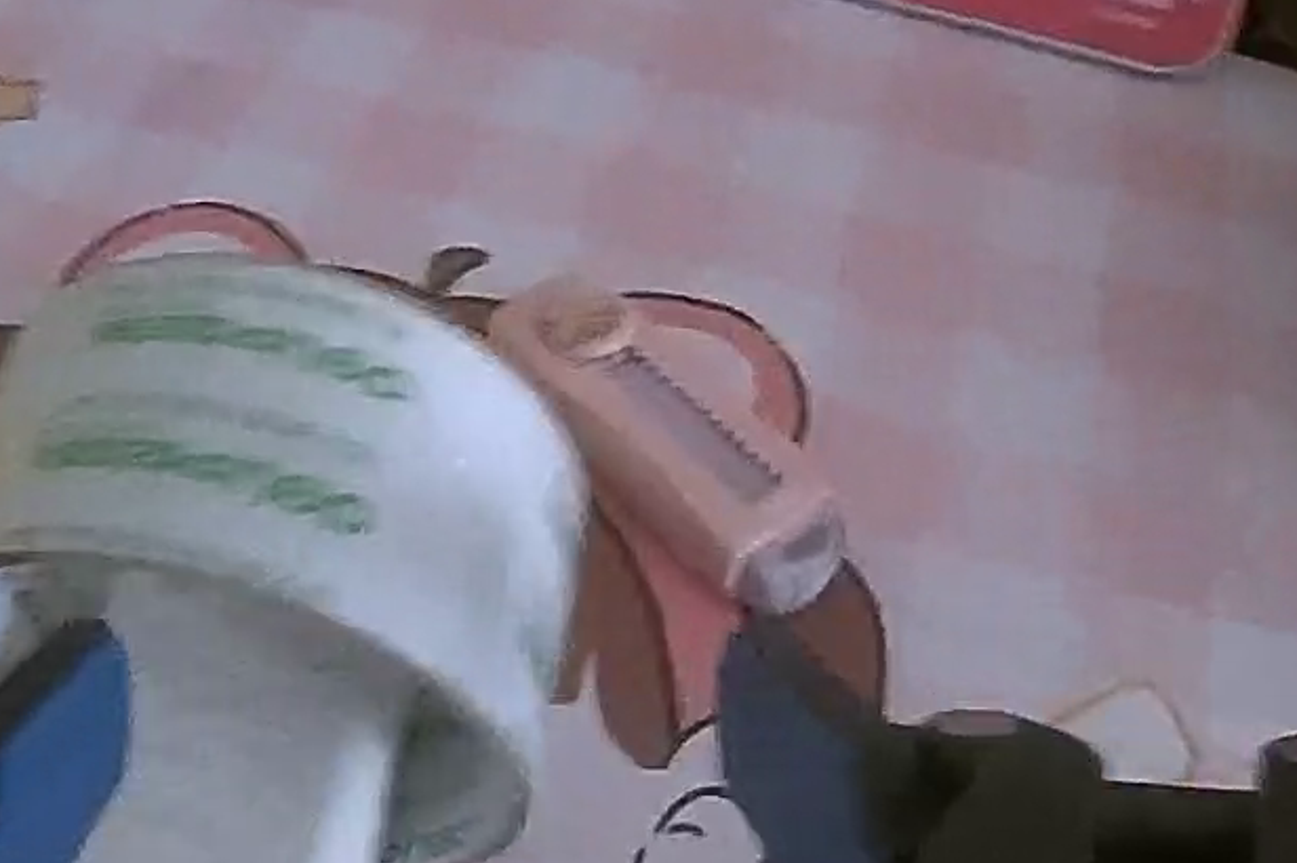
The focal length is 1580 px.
Query: Would shoving the tape roll rightward bring it closer to the middle of the picture?
Result: yes
Query: Suppose an object were set at the exact midpoint of the pink gadget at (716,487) and the tape roll. Would it show up right of the pink gadget in the image?
Result: no
Query: If the camera fired its flash, would the pink gadget catch less of that light than the tape roll?
Result: yes
